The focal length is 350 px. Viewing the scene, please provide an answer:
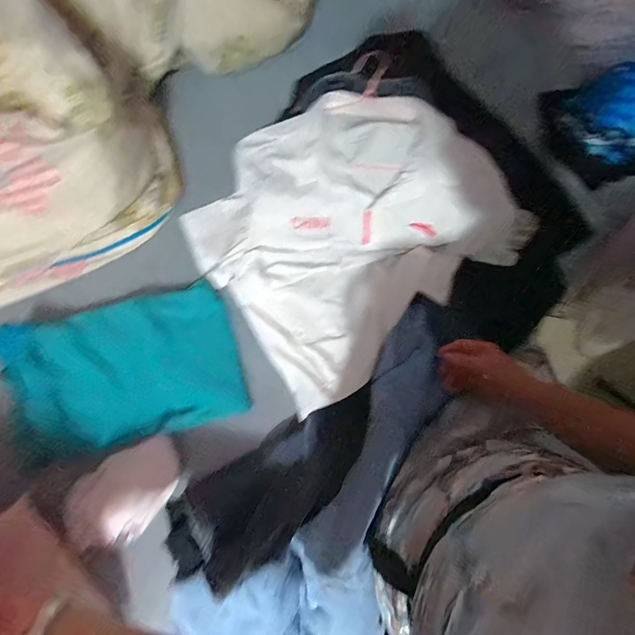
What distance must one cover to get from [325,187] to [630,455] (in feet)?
1.707

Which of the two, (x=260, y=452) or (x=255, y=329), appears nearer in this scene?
(x=260, y=452)

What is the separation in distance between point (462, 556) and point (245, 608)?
31.8cm

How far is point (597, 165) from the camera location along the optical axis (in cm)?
64.1

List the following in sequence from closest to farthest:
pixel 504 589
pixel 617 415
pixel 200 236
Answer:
pixel 504 589, pixel 617 415, pixel 200 236

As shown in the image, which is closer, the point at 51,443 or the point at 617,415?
the point at 617,415

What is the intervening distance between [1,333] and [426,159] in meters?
0.657

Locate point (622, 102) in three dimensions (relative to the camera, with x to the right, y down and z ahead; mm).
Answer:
(524, -370, 593)

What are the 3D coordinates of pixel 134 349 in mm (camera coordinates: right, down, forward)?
(-274, 47, 517)

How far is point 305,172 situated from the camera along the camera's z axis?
21.61 inches

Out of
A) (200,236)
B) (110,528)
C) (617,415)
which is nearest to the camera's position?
(617,415)

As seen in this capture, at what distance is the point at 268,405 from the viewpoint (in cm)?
51.7

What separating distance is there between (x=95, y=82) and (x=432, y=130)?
487 mm

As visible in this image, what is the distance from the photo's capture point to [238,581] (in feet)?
1.353

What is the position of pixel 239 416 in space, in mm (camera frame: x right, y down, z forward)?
(-117, 148, 514)

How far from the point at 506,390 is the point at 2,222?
77.3 cm

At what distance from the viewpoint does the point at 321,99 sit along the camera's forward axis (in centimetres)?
55.3

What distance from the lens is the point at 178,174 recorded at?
656 millimetres

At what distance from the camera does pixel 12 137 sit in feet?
1.489

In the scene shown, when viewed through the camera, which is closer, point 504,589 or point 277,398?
point 504,589

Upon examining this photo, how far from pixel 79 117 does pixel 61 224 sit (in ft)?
0.538

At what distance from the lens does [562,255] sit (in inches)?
24.27

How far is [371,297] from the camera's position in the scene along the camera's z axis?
0.555 metres
